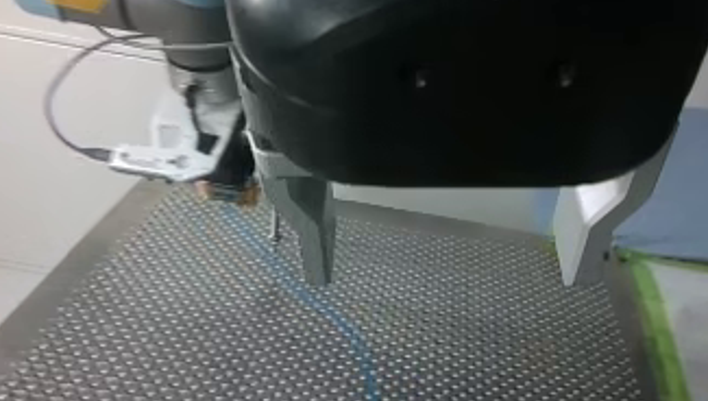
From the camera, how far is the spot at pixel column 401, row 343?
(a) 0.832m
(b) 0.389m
a
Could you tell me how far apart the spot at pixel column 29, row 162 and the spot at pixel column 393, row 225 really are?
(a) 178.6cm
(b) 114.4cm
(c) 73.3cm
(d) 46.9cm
b
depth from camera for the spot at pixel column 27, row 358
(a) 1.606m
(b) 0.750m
b
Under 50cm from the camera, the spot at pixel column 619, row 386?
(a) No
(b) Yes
a
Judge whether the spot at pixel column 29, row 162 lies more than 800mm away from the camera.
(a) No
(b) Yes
b
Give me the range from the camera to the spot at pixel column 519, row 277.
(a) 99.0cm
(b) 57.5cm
a
